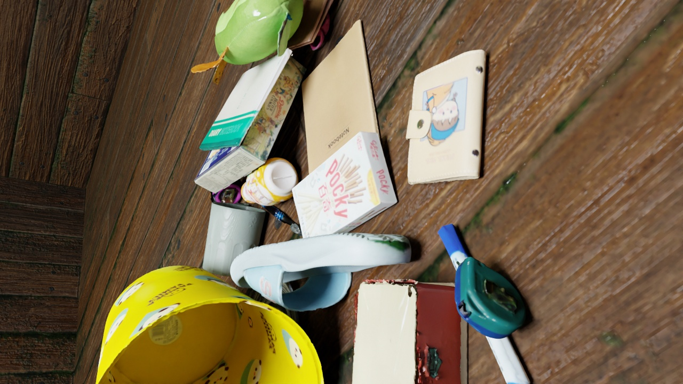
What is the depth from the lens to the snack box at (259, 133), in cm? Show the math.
Edge pixels: (288, 53), (210, 191)
Actual size across the view ≈ 24.4 cm
Apparent size = √((288 - 210)² + (191 - 53)²) = 159 px
Focal length ≈ 490 px
Distance from the camera = focal length · actual size / apparent size = 490 · 24.4 / 159 = 75.2 cm
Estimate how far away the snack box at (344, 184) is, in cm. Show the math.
Edge pixels: (293, 200), (389, 172)
Actual size across the view ≈ 11.6 cm
Apparent size = √((389 - 293)² + (200 - 172)²) = 100 px
Distance from the camera = focal length · actual size / apparent size = 490 · 11.6 / 100 = 56.8 cm
